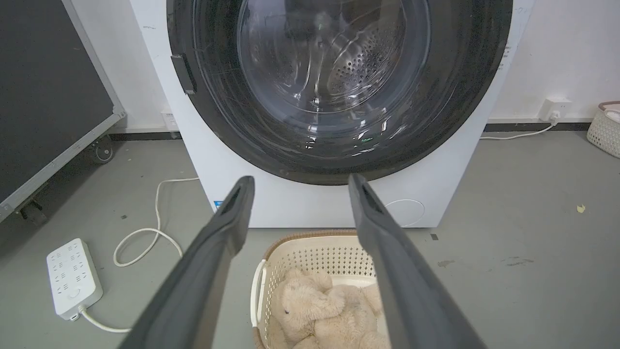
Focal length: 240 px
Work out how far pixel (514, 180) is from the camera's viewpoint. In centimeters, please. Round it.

Looks like 81cm.

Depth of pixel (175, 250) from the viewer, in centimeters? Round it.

About 67cm.

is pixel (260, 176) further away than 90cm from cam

No

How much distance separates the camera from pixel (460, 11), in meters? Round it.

Maybe 0.31m.

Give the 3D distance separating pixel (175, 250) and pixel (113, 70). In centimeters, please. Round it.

About 85cm, straight-line.

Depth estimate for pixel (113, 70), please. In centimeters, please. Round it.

I'd estimate 98cm.

